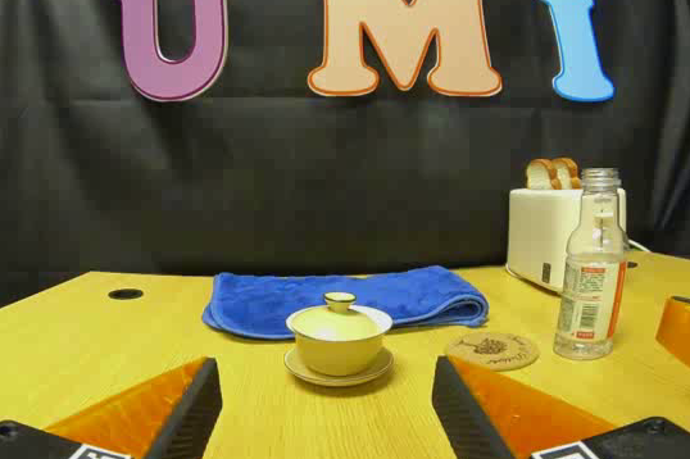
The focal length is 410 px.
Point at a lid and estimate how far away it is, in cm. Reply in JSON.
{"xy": [328, 322], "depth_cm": 28.9}
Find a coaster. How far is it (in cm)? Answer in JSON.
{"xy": [499, 350], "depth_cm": 32.3}
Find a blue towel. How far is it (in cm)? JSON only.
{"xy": [425, 296], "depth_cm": 45.9}
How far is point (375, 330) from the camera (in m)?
0.289
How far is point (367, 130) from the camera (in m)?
0.652
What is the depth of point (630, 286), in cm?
46.7
